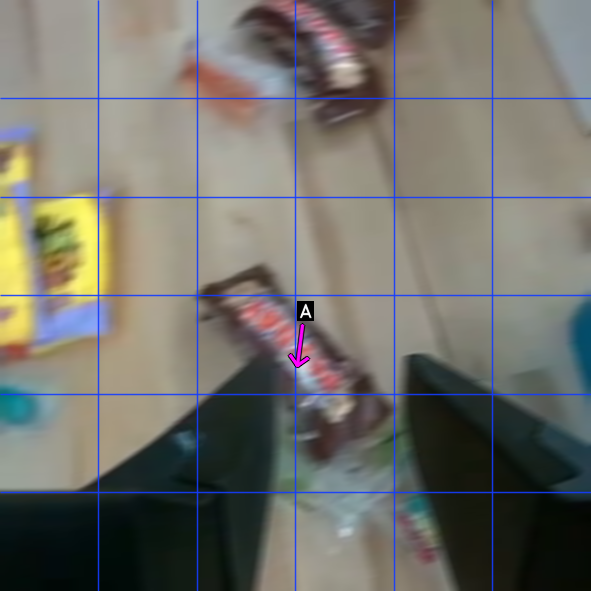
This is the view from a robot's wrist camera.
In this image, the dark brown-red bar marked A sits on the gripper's left.
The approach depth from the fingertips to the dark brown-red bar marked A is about 10.6 cm.
